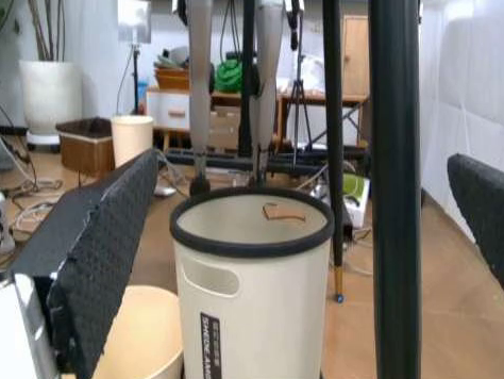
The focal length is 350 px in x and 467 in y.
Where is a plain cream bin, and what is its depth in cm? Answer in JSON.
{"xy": [252, 246], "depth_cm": 38.2}
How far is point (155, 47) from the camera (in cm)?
266.8
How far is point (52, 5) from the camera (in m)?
2.616
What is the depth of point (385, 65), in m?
0.335
